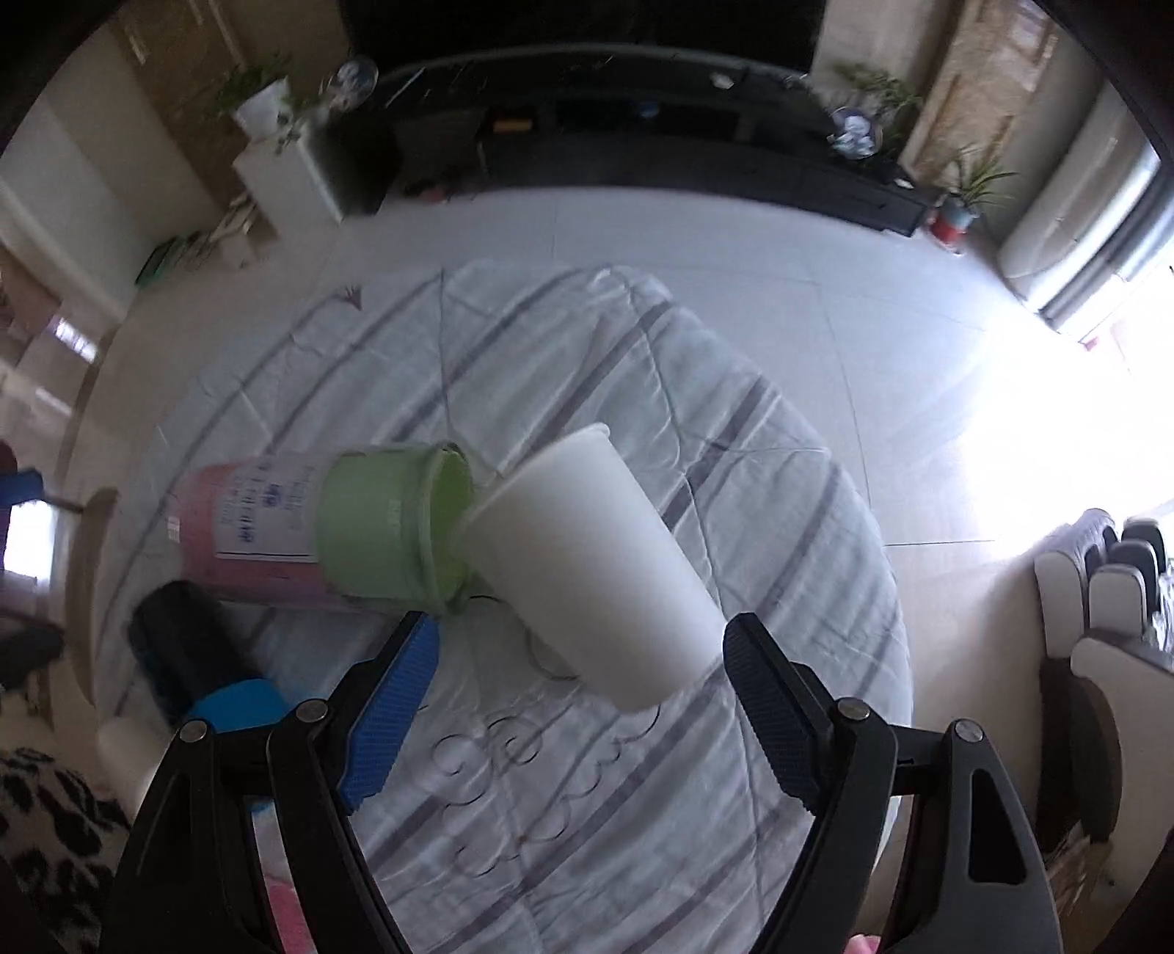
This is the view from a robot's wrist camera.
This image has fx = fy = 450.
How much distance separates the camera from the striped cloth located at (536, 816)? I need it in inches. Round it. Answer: 7 in
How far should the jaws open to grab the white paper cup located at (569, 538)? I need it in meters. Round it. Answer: 0.06 m
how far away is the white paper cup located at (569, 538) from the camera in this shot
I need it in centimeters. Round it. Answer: 14 cm
